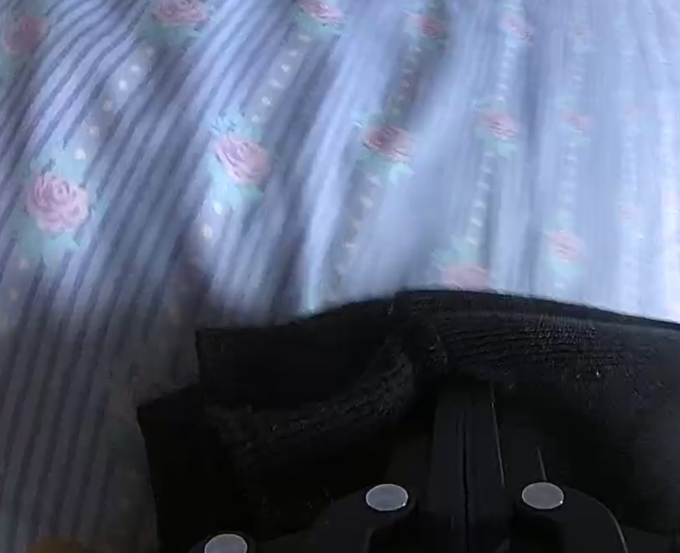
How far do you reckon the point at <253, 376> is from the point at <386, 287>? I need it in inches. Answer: 2.7 inches.
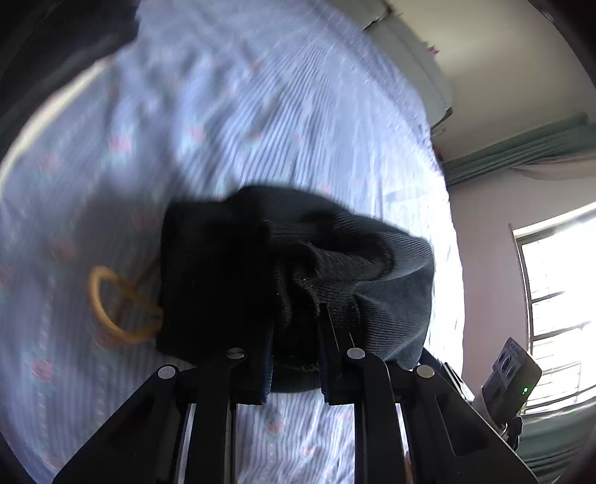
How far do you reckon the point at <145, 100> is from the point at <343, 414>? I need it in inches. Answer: 15.2 inches.
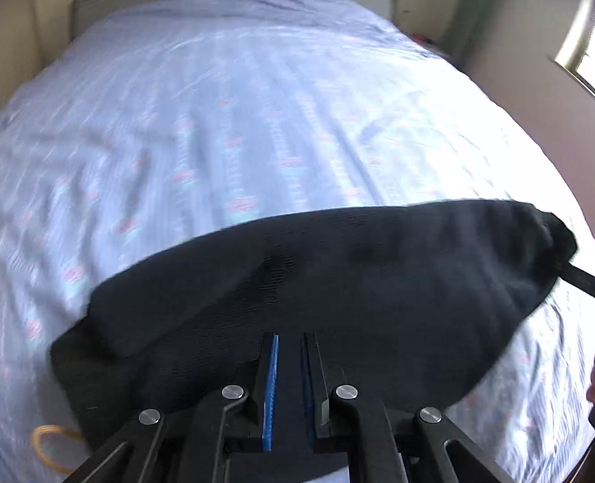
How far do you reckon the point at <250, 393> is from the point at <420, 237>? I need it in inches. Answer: 7.8 inches.
